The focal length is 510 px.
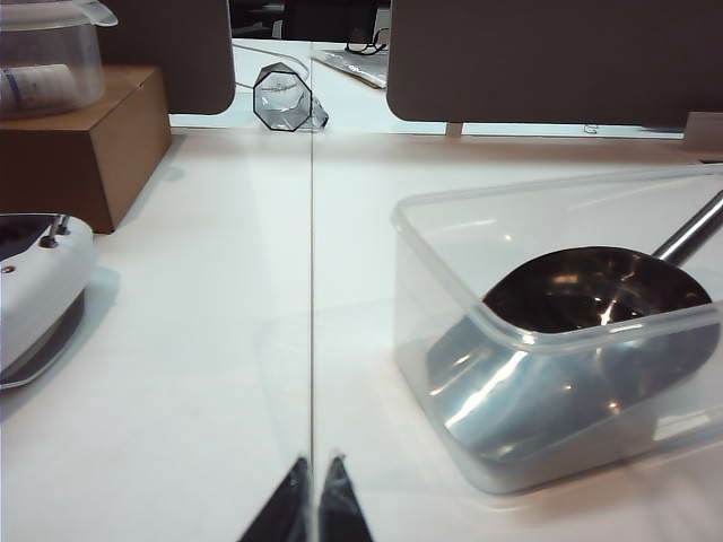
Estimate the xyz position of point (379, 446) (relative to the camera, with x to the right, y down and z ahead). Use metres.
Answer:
(0.004, 0.094, 0.278)

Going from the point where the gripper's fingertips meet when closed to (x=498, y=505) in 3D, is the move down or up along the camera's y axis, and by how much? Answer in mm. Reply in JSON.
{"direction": "down", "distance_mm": 76}

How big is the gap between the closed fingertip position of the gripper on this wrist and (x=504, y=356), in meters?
0.153

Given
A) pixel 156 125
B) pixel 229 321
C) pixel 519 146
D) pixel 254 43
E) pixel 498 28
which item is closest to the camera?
pixel 229 321

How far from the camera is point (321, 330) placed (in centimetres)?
35.7

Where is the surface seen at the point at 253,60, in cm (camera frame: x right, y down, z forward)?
(-24.9, -45.0, 109.3)

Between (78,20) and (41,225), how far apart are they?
7.36 inches

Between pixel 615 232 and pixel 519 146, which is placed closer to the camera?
pixel 615 232

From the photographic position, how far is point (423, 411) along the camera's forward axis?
301mm

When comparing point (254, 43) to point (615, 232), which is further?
point (254, 43)

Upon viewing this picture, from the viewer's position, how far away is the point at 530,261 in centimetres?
34.8

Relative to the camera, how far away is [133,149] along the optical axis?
50.5cm

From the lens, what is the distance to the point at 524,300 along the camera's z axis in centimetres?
34.3

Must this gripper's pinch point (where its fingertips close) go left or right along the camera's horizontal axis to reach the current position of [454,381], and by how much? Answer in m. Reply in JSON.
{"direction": "right", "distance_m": 0.053}

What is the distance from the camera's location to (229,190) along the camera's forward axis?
54.3cm

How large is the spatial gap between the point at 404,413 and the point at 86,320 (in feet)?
0.740

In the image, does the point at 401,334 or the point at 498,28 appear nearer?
the point at 401,334

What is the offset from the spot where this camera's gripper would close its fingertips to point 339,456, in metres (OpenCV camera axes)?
(-0.007, 0.059, 0.176)

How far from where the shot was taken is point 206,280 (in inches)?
15.72

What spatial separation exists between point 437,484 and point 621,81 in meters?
0.653

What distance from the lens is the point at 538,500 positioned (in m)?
0.256

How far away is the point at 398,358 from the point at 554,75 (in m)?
0.530

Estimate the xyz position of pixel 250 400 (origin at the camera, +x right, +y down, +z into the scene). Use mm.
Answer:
(-71, 75, 300)

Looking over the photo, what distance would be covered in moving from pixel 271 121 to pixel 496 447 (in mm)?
564

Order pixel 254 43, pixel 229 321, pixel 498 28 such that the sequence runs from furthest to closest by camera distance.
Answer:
pixel 254 43 → pixel 498 28 → pixel 229 321

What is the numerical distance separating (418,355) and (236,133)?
504mm

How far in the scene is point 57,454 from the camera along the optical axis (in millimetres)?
262
